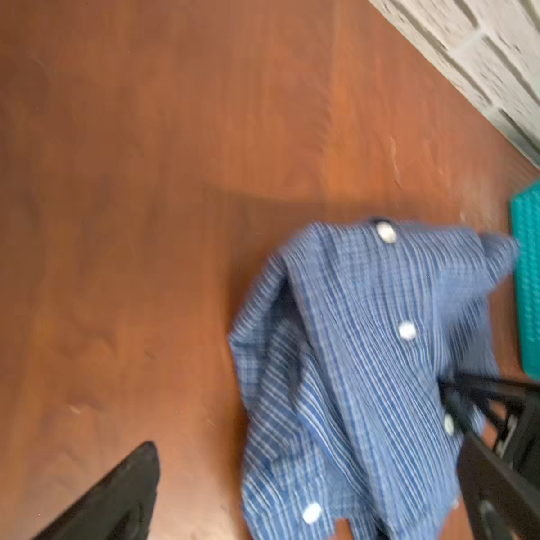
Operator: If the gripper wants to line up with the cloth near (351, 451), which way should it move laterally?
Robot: right
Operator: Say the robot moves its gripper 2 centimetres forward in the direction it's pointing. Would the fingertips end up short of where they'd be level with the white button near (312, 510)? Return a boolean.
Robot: true
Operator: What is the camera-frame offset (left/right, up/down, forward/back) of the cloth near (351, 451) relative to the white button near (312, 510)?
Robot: 2.3 centimetres to the right, 3.3 centimetres up, 0.1 centimetres forward
